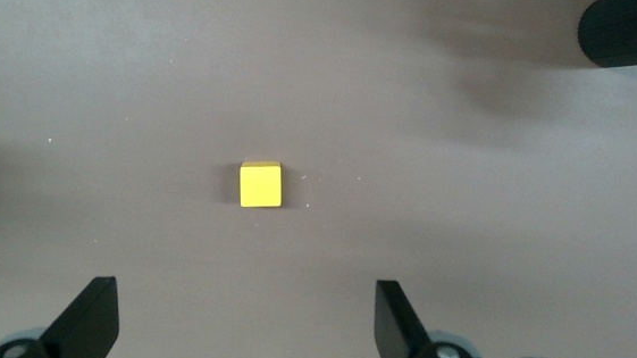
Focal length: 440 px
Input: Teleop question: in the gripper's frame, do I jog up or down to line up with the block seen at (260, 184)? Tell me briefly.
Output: Shift down.
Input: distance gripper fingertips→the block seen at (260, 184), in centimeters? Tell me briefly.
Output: approx 37.9 cm
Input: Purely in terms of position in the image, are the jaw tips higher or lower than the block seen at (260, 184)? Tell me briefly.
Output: In the image, the jaw tips appear lower than the block seen at (260, 184).
